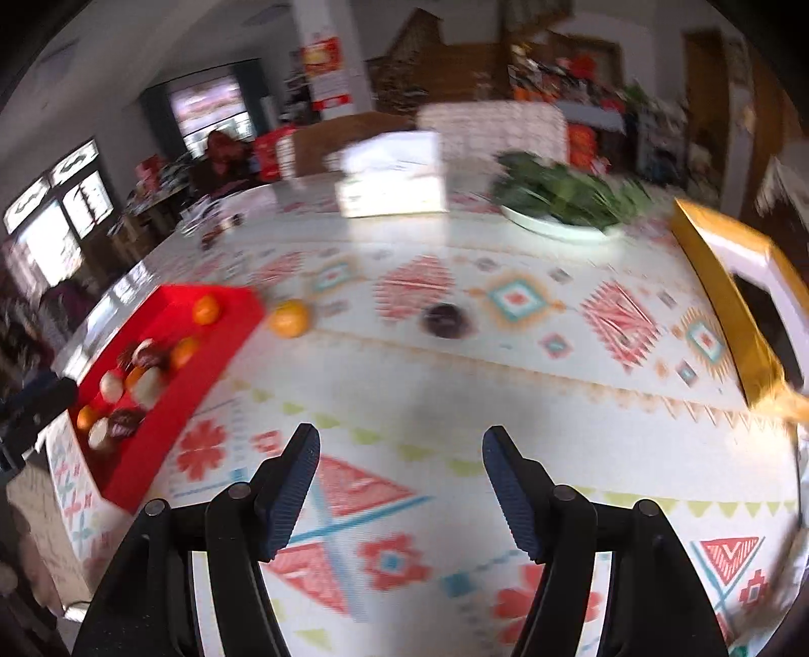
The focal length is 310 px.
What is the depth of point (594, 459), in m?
0.140
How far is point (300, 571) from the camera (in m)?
0.128
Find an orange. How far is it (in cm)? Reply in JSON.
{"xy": [290, 316], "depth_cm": 23.6}
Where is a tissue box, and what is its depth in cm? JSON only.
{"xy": [374, 192], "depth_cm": 36.4}
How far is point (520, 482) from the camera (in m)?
0.076
